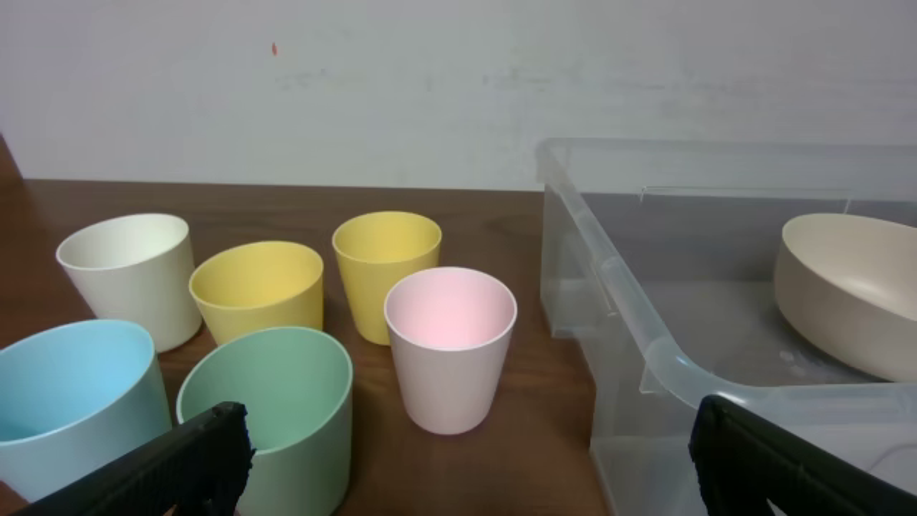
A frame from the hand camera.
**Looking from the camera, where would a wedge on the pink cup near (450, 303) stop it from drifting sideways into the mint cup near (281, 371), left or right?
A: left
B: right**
A: left

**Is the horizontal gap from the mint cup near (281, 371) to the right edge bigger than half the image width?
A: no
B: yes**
B: yes

